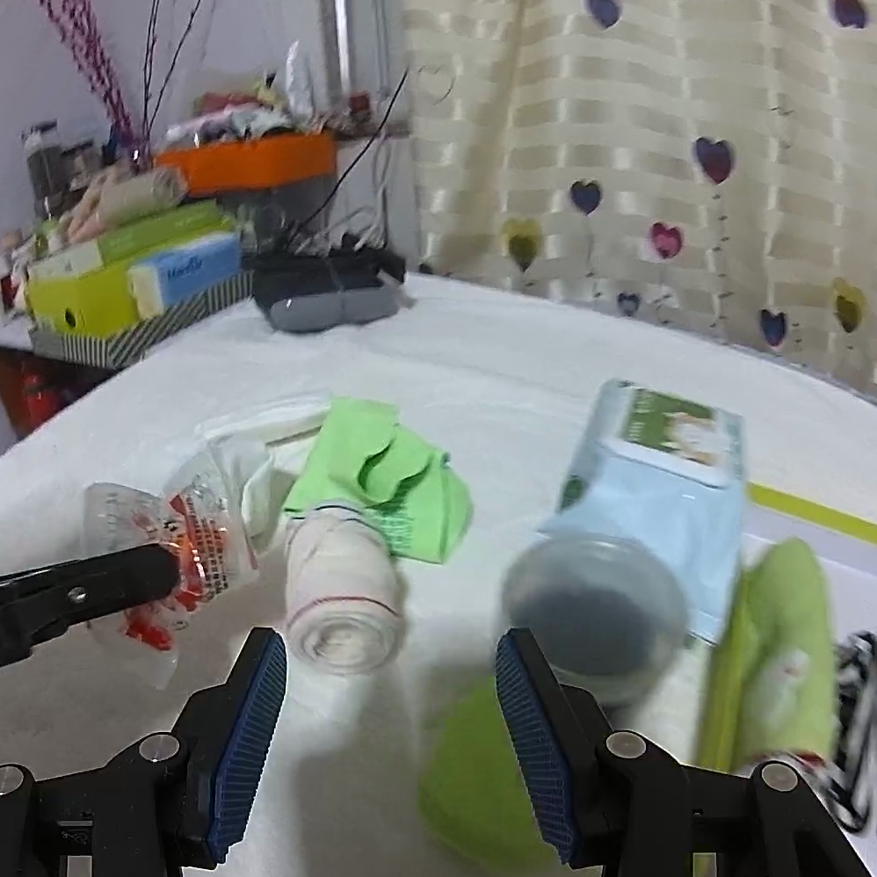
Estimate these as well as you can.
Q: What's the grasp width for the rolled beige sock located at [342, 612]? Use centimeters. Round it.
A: Around 5 centimeters, I'd say.
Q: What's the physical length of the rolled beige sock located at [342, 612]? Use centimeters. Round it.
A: I make the rolled beige sock located at [342, 612] about 7 centimeters.
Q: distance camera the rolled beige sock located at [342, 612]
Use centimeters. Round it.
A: About 20 centimeters from the camera.
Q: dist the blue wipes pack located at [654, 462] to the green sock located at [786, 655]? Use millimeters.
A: Looks like 100 millimeters.
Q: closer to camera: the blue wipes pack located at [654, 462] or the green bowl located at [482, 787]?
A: That's the green bowl.
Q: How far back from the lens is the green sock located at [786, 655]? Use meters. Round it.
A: It's about 0.15 meters away.
